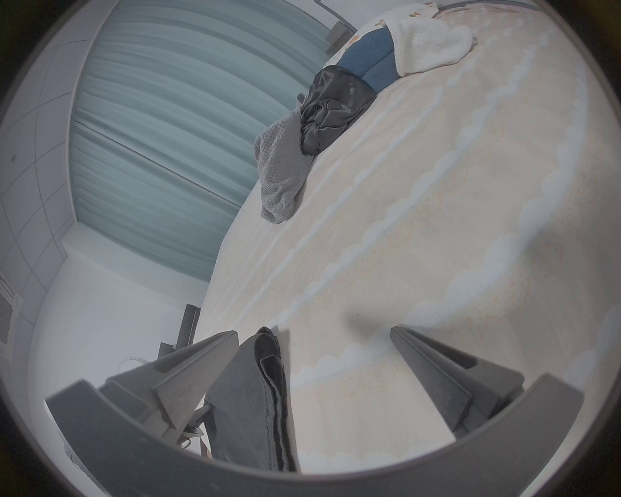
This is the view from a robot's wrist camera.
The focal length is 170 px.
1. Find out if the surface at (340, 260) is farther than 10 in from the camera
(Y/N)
N
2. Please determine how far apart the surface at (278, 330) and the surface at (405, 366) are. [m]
Just about 0.151 m.
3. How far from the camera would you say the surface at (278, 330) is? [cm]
It's 19.0 cm away.
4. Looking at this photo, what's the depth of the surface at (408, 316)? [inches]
Its depth is about 3.5 in.
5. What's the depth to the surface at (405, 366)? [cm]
The camera is 7.6 cm from the surface at (405, 366).
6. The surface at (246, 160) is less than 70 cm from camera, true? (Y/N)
N
